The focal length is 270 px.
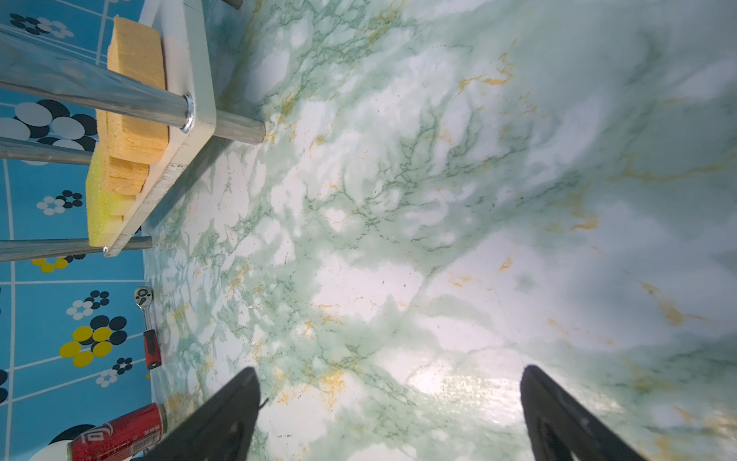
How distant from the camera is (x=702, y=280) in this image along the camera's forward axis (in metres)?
0.09

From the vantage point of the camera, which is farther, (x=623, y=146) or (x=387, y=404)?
(x=387, y=404)

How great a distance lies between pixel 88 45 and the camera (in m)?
0.59

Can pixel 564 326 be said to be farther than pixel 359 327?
No

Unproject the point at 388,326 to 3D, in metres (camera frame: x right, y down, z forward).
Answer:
(0.015, 0.061, 0.184)

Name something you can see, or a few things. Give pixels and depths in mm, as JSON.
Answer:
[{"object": "red can", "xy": [116, 437], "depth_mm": 491}]

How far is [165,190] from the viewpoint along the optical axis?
332mm

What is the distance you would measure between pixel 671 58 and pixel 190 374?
1.954ft

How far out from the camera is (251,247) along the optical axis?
0.31 m

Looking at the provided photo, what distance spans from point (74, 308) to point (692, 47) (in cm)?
92.6

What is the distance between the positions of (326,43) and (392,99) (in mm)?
90

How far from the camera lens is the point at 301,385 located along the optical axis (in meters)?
0.25

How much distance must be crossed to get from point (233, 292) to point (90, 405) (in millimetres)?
563

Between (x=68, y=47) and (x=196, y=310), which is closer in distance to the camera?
(x=196, y=310)

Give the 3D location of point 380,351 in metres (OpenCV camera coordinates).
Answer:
(0.010, 0.080, 0.189)

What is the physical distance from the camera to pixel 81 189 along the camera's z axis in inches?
25.45

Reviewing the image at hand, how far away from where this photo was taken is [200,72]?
0.24m

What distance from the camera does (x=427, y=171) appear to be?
0.16m
